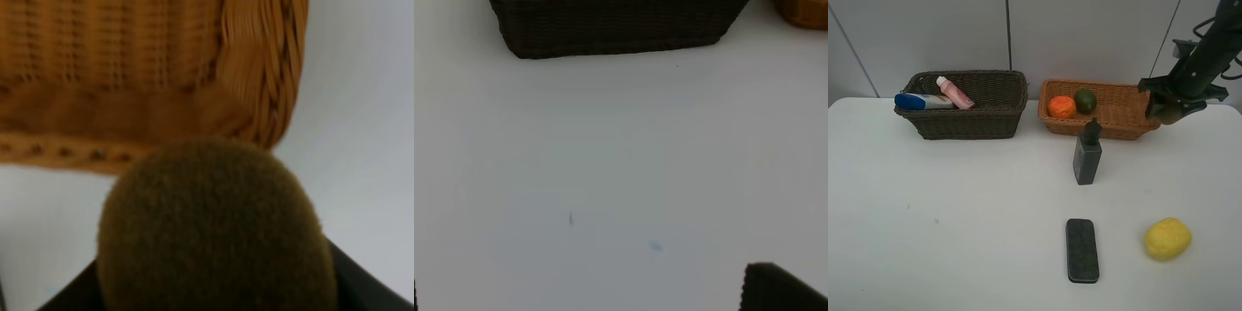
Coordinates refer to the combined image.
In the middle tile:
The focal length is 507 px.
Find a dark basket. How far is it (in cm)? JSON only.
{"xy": [618, 12], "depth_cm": 49.0}
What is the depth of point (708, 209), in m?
0.436
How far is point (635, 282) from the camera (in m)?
0.395
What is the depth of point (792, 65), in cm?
55.0
